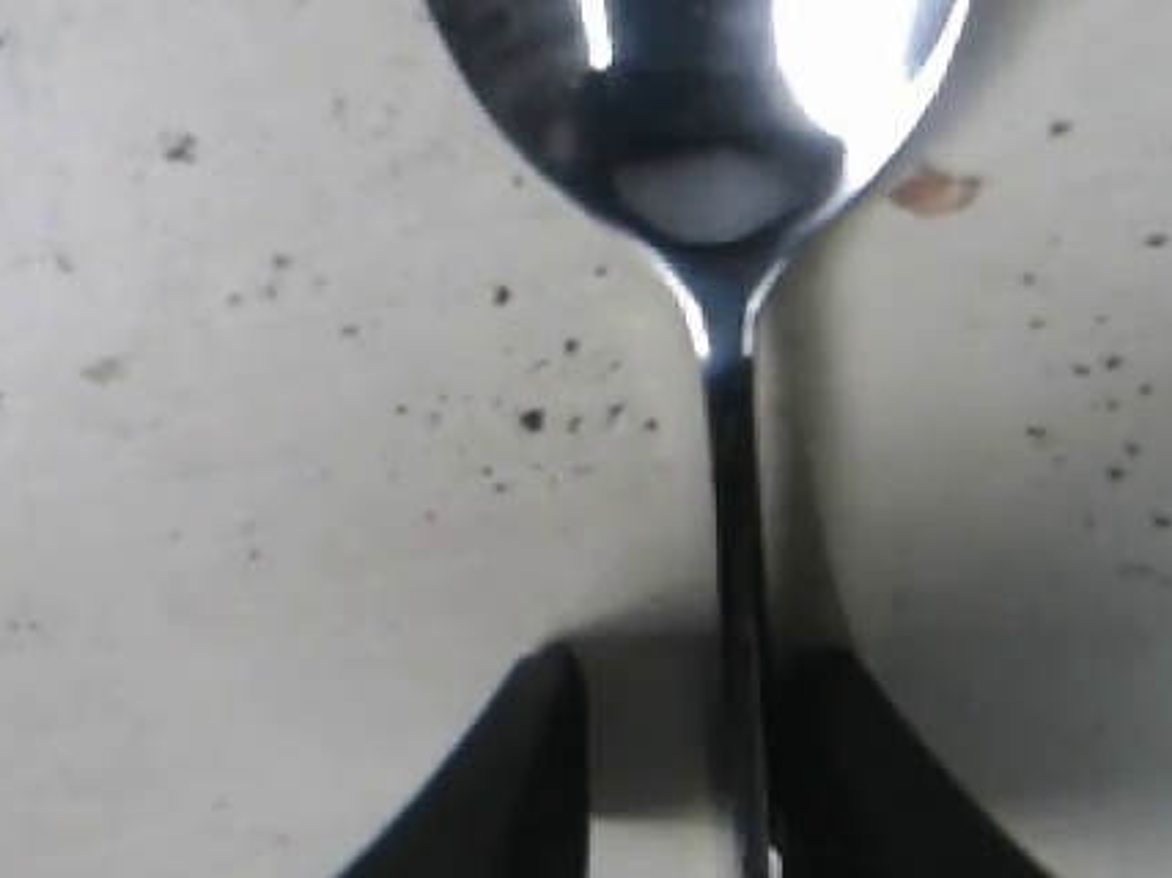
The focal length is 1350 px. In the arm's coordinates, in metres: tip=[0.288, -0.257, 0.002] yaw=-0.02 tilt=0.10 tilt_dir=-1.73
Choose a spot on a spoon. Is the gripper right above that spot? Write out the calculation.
Spoon: at (701, 1)
Spot straight below the gripper: (686, 727)
Error right in the image ~ 0.000 m
Error up in the image ~ 0.065 m
Image right, in the arm's axes = (cos(yaw), sin(yaw)) = (cos(-0.02), sin(-0.02)) = (1.000, -0.020)
Image up, in the arm's axes = (-sin(yaw), cos(yaw)) = (0.020, 1.000)
Move = error right * image right + error up * image up = 0.000 * (1.000, -0.020) + 0.065 * (0.020, 1.000) = (0.001, 0.065) m
Goal = tip + move = (0.288, -0.257) + (0.001, 0.065) = (0.289, -0.192) m
Distance to move = sqrt(0.001**2 + 0.065**2) = 0.065 m
Lined up (within 0.02 m)? 0.065 >= 0.02, so no
